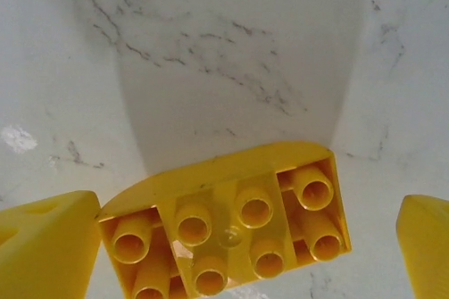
> distance from camera to the yellow lego near 204,228? A rough figure will do.
9 cm
> teleop here, will the yellow lego near 204,228 fit between the pads at 5 cm open? Write 1 for yes and 0 for no.
1
> Check the length of the yellow lego near 204,228. A rough figure will do.
6 cm
